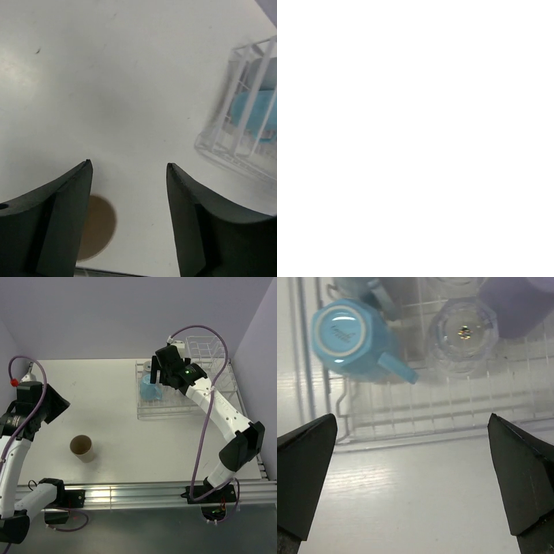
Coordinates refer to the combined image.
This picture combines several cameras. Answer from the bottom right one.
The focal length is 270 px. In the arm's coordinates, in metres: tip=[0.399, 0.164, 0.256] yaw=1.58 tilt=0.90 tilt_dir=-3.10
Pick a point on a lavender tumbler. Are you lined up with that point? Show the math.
Lavender tumbler: at (535, 282)
Spot straight below the gripper: (426, 406)
Error right in the image ≈ 0.097 m
Error up in the image ≈ 0.109 m
Image right, in the arm's axes = (cos(yaw), sin(yaw)) = (cos(1.58), sin(1.58)) = (-0.009, 1.000)
Image up, in the arm's axes = (-sin(yaw), cos(yaw)) = (-1.000, -0.009)
Move = error right × image right + error up × image up = 0.097 × (-0.009, 1.000) + 0.109 × (-1.000, -0.009) = (-0.110, 0.096) m
New position = tip + move = (0.399, 0.164) + (-0.110, 0.096) = (0.289, 0.260) m
Length of the move = √((-0.110)² + 0.096²) = 0.146 m
Lined up (within 0.02 m)? 0.146 ≥ 0.02, so no
